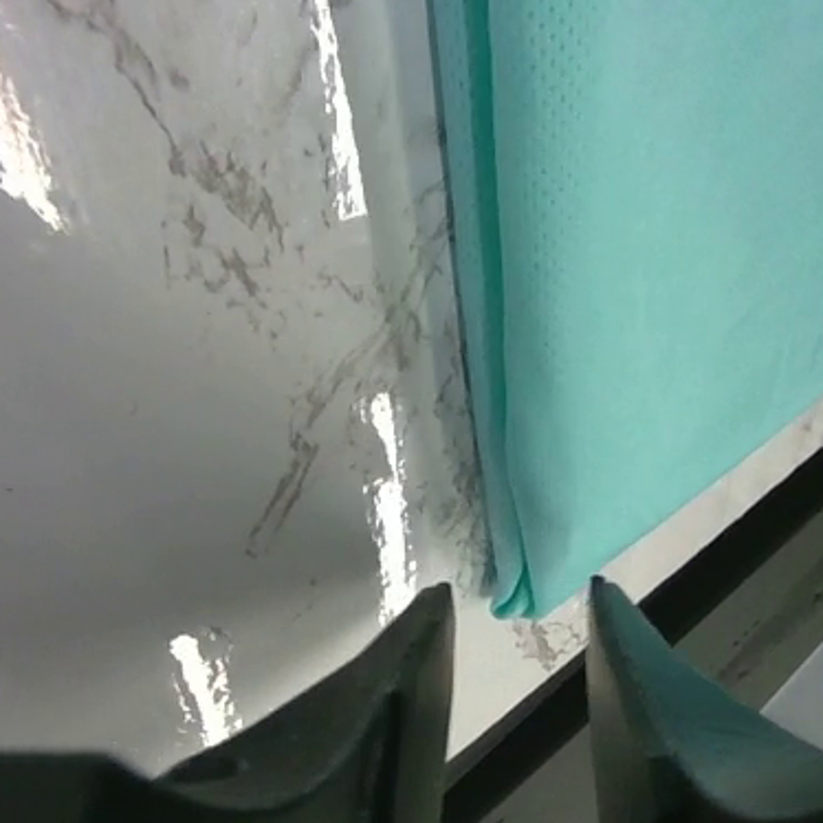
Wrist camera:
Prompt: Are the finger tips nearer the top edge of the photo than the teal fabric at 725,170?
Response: no

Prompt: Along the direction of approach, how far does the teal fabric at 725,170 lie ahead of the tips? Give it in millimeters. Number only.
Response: 58

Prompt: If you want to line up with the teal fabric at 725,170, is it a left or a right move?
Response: right

